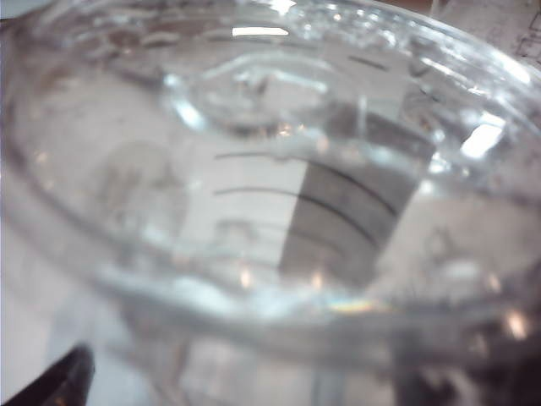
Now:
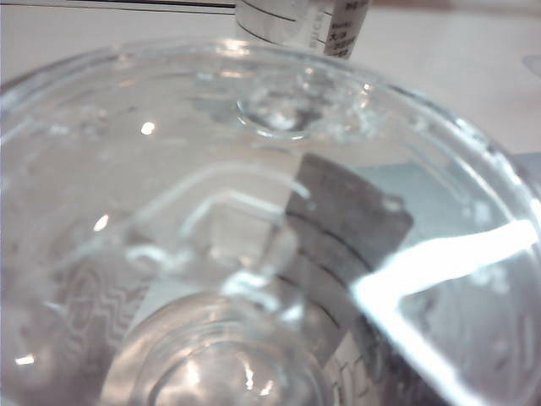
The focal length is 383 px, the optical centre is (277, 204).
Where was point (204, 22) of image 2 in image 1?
out of view
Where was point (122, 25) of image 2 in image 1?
out of view
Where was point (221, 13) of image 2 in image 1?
out of view
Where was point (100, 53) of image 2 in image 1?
out of view
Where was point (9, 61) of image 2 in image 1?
out of view
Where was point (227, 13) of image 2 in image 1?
out of view
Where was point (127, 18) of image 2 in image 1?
out of view
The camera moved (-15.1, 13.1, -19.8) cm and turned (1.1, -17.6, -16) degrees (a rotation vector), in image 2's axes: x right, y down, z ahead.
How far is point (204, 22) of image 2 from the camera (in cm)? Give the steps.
In image 1: out of view, so can't triangulate
Depth ≈ 38.7 cm
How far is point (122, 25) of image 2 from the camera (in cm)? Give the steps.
In image 1: out of view, so can't triangulate
Depth ≈ 34.8 cm
